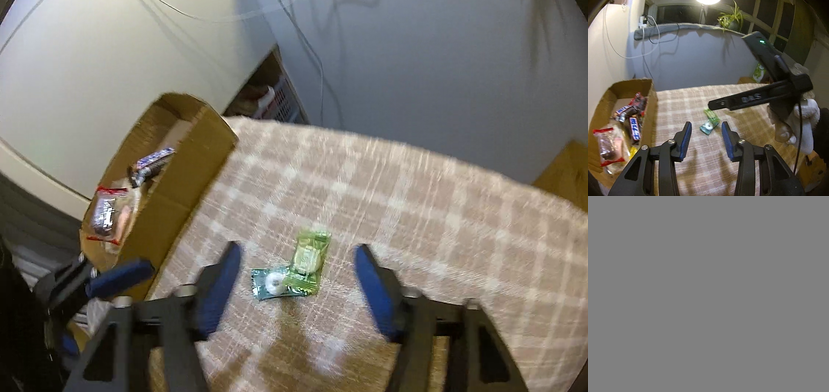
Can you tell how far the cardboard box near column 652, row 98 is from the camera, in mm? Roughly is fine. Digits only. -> 187
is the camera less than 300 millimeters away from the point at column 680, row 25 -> No
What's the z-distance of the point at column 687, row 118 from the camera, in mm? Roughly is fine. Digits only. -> 214
